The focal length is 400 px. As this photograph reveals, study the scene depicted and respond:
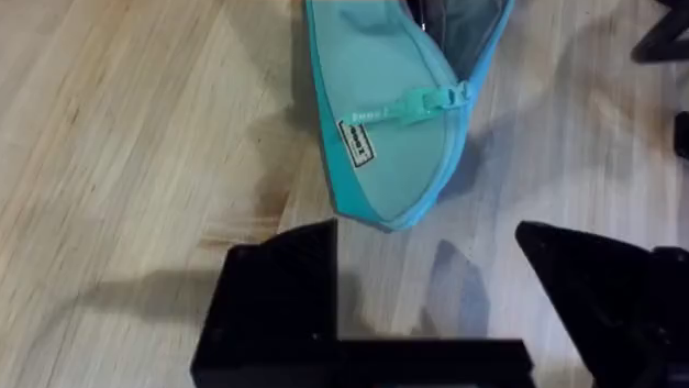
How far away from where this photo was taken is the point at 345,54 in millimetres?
245

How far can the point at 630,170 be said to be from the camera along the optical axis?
0.348 metres

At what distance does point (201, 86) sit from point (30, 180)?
0.395 feet

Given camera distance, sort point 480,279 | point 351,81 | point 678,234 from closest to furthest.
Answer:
point 351,81 < point 480,279 < point 678,234

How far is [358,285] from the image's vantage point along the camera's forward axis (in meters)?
0.269

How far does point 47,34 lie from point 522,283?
1.229 ft

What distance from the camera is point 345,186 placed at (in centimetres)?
26.2

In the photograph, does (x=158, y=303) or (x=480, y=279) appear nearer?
(x=158, y=303)

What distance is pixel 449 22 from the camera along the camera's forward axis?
0.288 meters

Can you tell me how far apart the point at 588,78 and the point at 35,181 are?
43.8 cm

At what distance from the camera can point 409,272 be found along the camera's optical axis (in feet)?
0.918

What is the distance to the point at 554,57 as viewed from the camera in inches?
14.32

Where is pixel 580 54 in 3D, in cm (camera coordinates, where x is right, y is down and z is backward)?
(21.7, -12.8, -37.2)

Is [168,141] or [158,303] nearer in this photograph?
[158,303]

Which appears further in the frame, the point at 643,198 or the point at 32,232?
the point at 643,198

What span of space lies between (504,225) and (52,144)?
316 mm

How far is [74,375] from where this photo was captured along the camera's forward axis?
22.0cm

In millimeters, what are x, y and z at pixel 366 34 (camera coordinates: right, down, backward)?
(13, -94, -238)

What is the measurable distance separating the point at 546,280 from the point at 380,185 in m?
0.104

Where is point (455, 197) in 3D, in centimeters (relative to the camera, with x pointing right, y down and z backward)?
(8.4, 0.3, -30.4)

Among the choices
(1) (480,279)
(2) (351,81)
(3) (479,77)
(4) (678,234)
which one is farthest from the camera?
(4) (678,234)

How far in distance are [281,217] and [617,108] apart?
12.47 inches

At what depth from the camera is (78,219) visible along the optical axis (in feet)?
0.792
